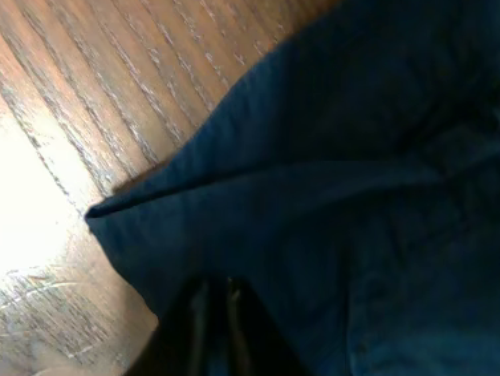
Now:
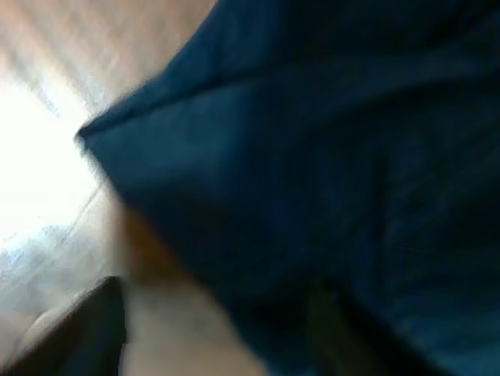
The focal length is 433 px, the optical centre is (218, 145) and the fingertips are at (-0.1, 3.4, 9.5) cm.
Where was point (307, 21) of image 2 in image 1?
[291, 127]
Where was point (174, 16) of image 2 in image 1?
[177, 115]
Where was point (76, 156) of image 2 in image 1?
[80, 229]
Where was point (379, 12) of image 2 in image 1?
[354, 122]
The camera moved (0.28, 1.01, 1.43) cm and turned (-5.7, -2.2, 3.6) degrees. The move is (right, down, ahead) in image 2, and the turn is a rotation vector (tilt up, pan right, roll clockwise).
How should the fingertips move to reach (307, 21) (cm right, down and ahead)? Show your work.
Same point in image 1: (291, 127)
Lens distortion: small
Without the rotation = (291, 127) rotated by (5.7, 2.2, -3.6) degrees = (306, 78)
Disparity in y = 78 - 21 = 57 px
Pixels from centre = 78 - 145 = -67 px
Depth = (focal length * move down - pixels from centre * move ahead) / disparity = (433 * 1.01 - (-67) * 1.43) / 57 = (437.33 - (-95.81)) / 57 = 533.14 / 57 = 9.4 cm
Right of the camera = (x - centre x) * depth / focal length = (307 - 218) * 9.4 / 433 = 1.9 cm
Down from the camera = (y - centre y) * depth / focal length = (21 - 145) * 9.4 / 433 = -2.7 cm
Offset = (right, down, depth) - fingertips = (1.9, -2.7, 9.4) - (-0.1, 3.4, 9.5) = (2.0, -6.1, -0.1) cm
Would the fingertips close on that exact spot? no
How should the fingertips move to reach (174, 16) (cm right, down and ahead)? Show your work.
Same point in image 1: (177, 115)
Lens distortion: small
Without the rotation = (177, 115) rotated by (5.7, 2.2, -3.6) degrees = (190, 74)
Disparity in y = 74 - 16 = 58 px
Pixels from centre = 74 - 145 = -71 px
Depth = (focal length * move down - pixels from centre * move ahead) / disparity = (433 * 1.01 - (-71) * 1.43) / 58 = (437.33 - (-101.53)) / 58 = 538.86 / 58 = 9.3 cm
Right of the camera = (x - centre x) * depth / focal length = (174 - 218) * 9.3 / 433 = -0.9 cm
Down from the camera = (y - centre y) * depth / focal length = (16 - 145) * 9.3 / 433 = -2.8 cm
Offset = (right, down, depth) - fingertips = (-0.9, -2.8, 9.3) - (-0.1, 3.4, 9.5) = (-0.8, -6.2, -0.2) cm
Would the fingertips close on that exact spot? no
